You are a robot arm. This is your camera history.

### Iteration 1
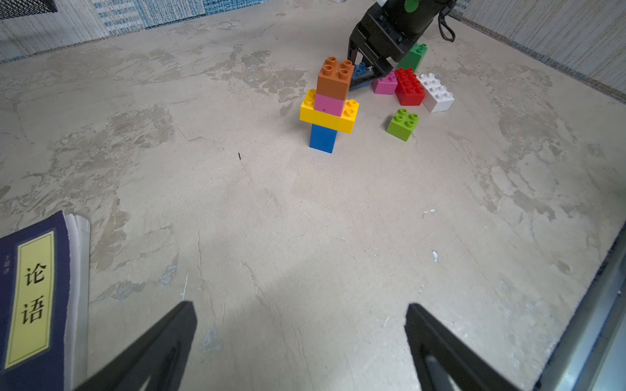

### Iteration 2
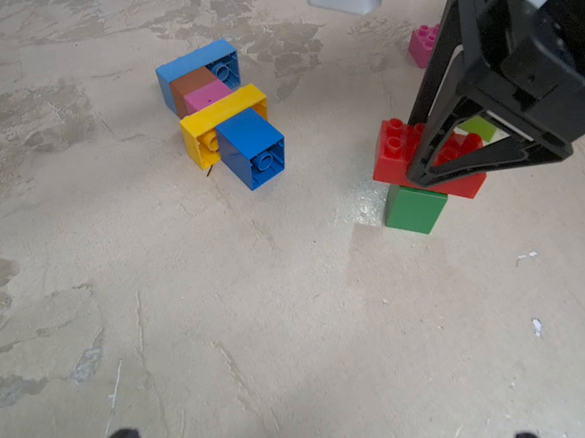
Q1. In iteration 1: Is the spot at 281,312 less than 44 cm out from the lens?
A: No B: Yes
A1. B: Yes


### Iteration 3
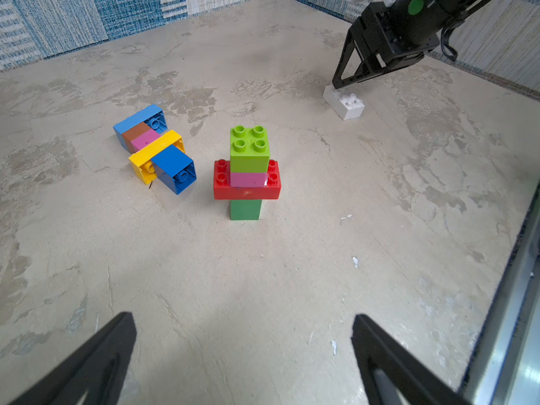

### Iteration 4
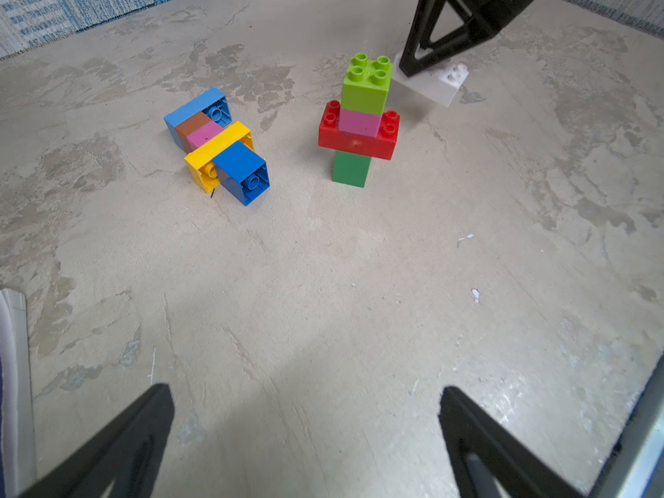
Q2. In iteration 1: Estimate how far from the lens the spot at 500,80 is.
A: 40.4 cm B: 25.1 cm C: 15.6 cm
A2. A: 40.4 cm

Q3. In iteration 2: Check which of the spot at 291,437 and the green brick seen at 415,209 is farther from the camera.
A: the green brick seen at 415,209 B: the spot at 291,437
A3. A: the green brick seen at 415,209

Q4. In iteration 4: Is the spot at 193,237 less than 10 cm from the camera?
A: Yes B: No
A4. B: No

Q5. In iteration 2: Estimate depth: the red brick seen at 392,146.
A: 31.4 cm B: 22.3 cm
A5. B: 22.3 cm

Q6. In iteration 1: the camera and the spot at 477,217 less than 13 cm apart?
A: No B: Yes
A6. A: No

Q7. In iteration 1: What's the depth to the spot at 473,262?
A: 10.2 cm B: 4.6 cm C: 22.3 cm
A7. C: 22.3 cm

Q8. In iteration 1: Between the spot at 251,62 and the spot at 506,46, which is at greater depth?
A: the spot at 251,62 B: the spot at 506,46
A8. B: the spot at 506,46

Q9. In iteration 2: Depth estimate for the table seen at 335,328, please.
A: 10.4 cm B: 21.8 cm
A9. B: 21.8 cm

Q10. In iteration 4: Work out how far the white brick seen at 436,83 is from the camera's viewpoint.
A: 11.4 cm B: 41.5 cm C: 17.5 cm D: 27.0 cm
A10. D: 27.0 cm

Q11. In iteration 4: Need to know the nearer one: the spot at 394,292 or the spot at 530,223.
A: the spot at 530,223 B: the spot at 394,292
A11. B: the spot at 394,292

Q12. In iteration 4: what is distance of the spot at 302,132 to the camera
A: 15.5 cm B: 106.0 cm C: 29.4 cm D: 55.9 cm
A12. C: 29.4 cm

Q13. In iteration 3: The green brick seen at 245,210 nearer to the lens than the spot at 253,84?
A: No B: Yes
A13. B: Yes

